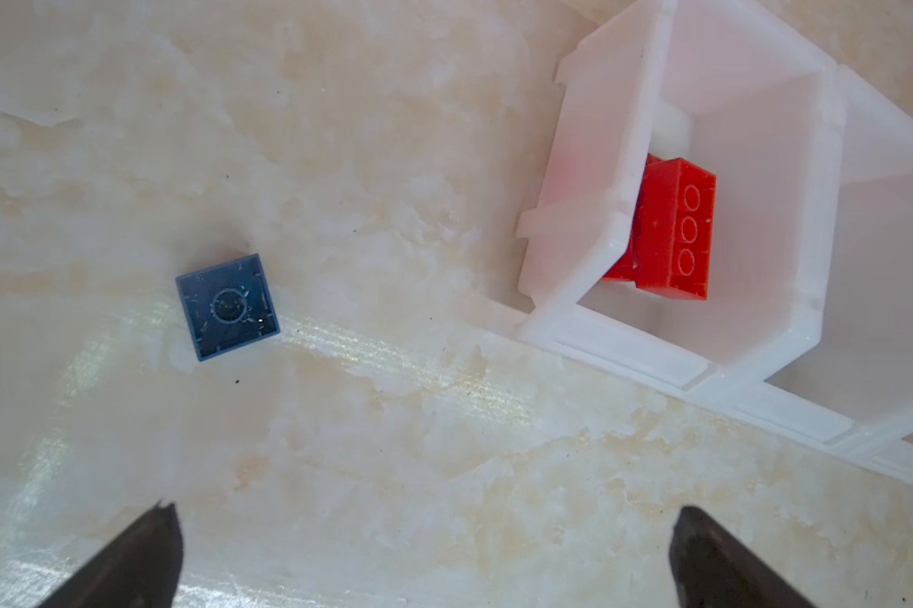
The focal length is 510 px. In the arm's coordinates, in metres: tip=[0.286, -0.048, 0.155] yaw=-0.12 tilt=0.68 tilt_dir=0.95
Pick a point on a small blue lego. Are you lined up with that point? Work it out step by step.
Small blue lego: pixel (226, 291)
Spot straight below the gripper: (303, 402)
Offset right in the image ≈ -0.035 m
Offset up in the image ≈ 0.046 m
Image right, in the arm's axes = (cos(yaw), sin(yaw)) = (cos(-0.12), sin(-0.12)) = (0.993, -0.120)
Image up, in the arm's axes = (-sin(yaw), cos(yaw)) = (0.120, 0.993)
Move = offset right · image right + offset up · image up = -0.035 · (0.993, -0.120) + 0.046 · (0.120, 0.993) = (-0.029, 0.050) m
Target = tip + move = (0.286, -0.048) + (-0.029, 0.050) = (0.257, 0.002) m
Length of the move = √((-0.029)² + 0.050²) = 0.058 m
Lined up (within 0.02 m)? 0.058 ≥ 0.02, so no
